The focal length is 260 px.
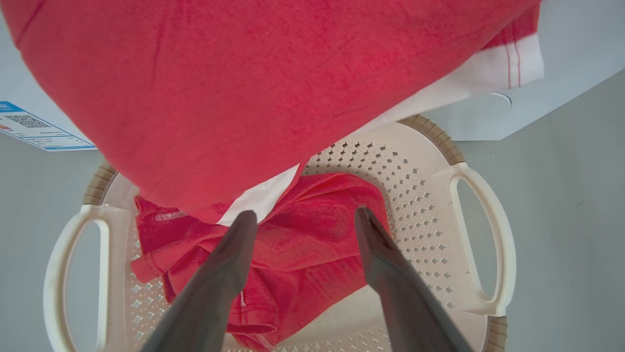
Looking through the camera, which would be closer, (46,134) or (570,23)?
(570,23)

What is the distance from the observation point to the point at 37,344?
0.824ft

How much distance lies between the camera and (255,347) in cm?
23.7

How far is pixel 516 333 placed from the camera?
273mm

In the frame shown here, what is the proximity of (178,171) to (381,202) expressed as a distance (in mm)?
183

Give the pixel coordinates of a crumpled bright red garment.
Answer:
[303, 266]

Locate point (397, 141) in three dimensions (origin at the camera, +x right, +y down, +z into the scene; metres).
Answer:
(0.074, -0.030, 0.219)

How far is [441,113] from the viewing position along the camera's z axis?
0.255m

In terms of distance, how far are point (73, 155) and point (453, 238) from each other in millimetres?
438

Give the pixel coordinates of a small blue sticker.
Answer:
(27, 125)

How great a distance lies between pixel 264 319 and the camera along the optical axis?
214 mm

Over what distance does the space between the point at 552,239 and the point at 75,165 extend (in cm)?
60.2

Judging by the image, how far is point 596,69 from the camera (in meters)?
0.191

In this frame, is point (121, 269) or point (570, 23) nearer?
point (570, 23)

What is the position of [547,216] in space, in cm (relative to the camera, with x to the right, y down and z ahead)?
(29.7, 5.1, 31.2)

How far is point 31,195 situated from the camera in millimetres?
296

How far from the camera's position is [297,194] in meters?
0.229

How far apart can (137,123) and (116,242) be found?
0.123 meters

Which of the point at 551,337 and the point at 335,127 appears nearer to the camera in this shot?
the point at 335,127
